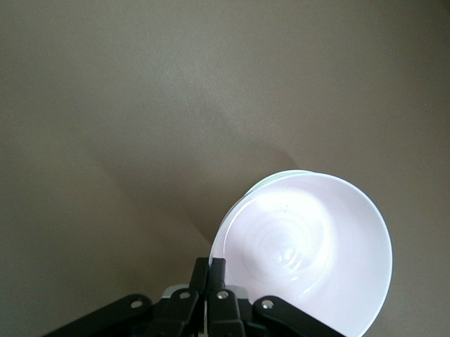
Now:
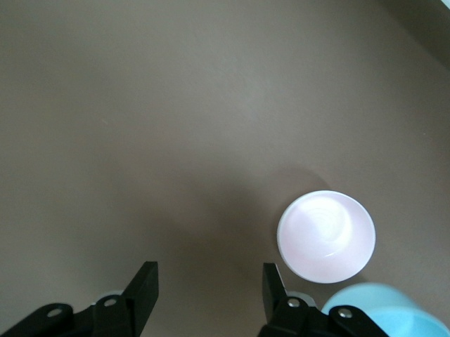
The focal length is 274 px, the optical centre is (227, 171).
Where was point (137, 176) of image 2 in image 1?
[20, 136]
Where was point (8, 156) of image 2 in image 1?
out of view
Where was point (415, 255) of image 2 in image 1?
[404, 260]
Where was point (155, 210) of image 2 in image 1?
[50, 192]
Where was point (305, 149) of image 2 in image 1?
[281, 114]
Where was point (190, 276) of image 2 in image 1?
[104, 293]
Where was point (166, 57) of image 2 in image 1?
out of view
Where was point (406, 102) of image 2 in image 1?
[410, 63]
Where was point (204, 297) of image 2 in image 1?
hidden
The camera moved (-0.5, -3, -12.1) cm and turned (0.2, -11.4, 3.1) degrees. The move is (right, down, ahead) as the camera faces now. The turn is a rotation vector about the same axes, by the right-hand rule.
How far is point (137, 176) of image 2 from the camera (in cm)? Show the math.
Same point in image 1: (20, 136)
Lens distortion: small
With the camera's turn undone = (20, 136) rotated by (-0.2, 11.4, -3.1) degrees = (94, 150)
Parallax in x = 94 - 137 = -43 px
Pixels from centre = 94 - 227 = -133 px
Depth = (focal length · move right - pixels from centre · move ahead) / parallax = (274 · (-0.5) - (-133) · (-12.1)) / (-43) = (-137 - 1609.3) / (-43) = -1746.3 / (-43) = 40.6 cm
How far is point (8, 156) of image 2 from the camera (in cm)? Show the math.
Same point in image 1: out of view, so can't triangulate
Depth by eye ≈ 41.3 cm
